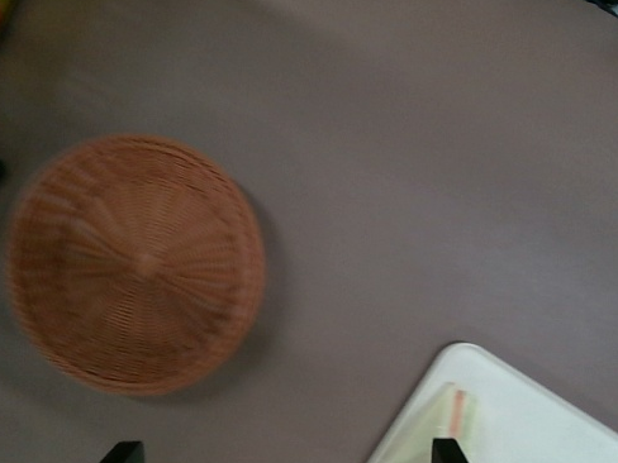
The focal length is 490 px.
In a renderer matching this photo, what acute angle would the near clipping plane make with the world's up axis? 82 degrees
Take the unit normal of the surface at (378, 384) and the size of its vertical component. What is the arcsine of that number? 90 degrees
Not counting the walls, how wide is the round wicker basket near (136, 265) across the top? 274 mm
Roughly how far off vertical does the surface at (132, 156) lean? 37 degrees
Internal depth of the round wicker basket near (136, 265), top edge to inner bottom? 43 mm
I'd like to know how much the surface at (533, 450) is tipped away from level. 1 degree
